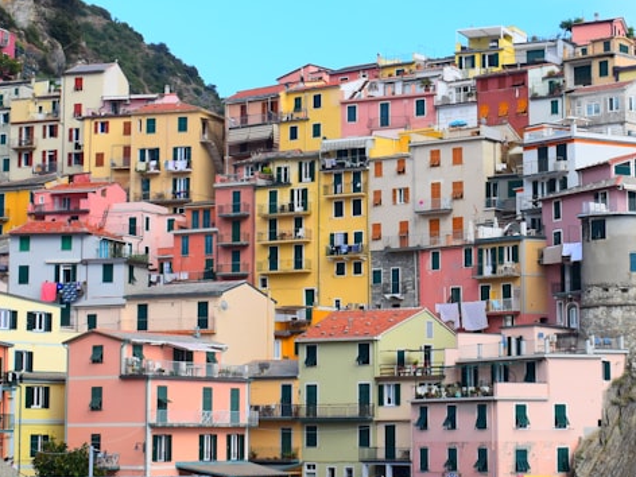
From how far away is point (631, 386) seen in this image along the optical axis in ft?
216

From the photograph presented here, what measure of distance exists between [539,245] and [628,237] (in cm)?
594

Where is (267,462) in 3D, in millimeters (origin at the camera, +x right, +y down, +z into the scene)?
(-2064, 9234, 69050)

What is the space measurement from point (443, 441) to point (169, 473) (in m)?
10.6

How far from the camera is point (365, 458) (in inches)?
2682

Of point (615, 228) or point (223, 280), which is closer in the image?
point (615, 228)

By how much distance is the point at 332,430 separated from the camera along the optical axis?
69.0 m

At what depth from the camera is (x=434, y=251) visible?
77490 millimetres

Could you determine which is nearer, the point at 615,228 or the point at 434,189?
the point at 615,228

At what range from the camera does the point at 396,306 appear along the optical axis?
77859mm

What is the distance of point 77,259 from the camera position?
7970cm

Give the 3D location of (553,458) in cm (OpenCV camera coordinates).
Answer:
(901, 844, 6357)

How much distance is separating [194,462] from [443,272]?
677 inches

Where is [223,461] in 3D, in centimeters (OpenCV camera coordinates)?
(-375, 885, 6670)

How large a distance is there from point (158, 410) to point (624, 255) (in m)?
19.7

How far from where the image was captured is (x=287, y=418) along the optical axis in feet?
228

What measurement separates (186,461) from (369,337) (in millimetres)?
9205

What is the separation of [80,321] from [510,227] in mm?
19462

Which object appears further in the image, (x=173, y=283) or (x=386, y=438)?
(x=173, y=283)

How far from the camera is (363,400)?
6855 cm

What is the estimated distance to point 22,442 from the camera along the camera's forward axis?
65.8 meters
